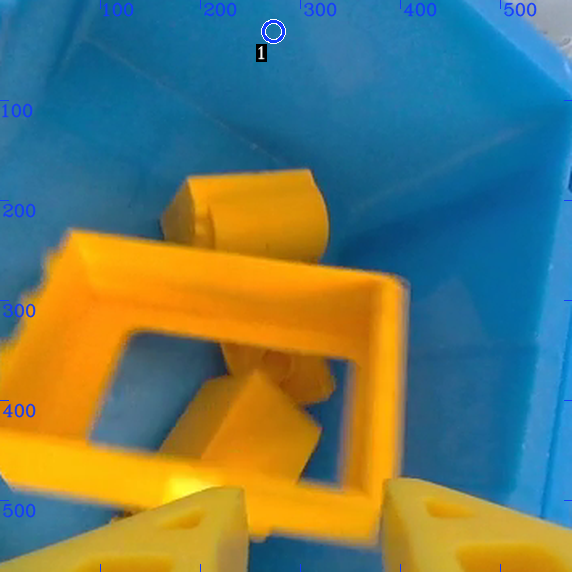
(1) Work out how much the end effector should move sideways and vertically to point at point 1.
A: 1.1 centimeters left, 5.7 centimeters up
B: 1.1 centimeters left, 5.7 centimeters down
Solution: A
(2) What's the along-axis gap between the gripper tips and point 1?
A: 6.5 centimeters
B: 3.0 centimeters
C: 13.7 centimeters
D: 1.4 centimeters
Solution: C
